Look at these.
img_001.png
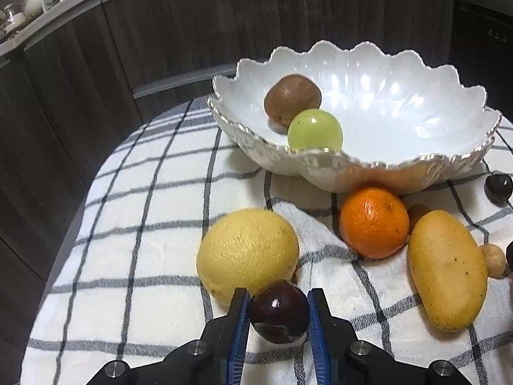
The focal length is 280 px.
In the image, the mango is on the right.
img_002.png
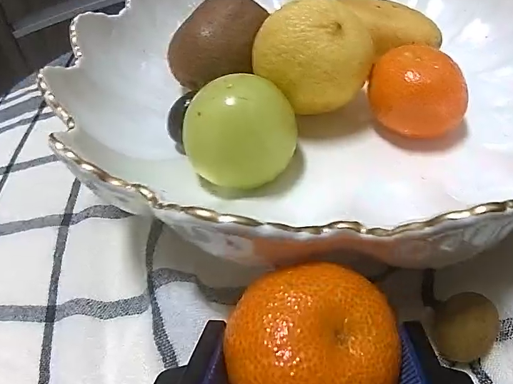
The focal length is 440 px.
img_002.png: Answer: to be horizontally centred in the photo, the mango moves left.
